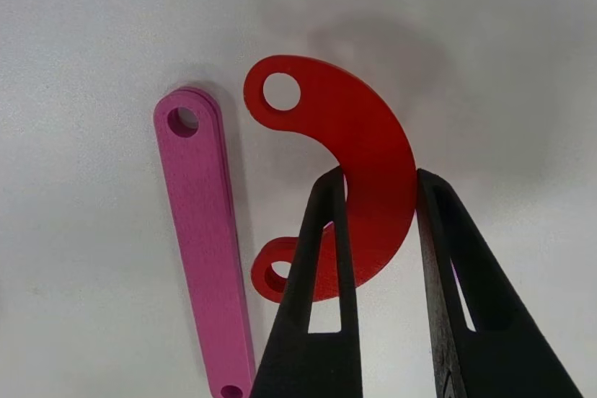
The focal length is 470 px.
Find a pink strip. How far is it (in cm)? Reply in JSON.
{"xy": [195, 160], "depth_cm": 14.1}
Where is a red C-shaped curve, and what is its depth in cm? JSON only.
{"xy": [342, 115], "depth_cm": 11.8}
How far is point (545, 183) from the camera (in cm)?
14.6
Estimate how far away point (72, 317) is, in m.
0.179
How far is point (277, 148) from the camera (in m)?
0.144
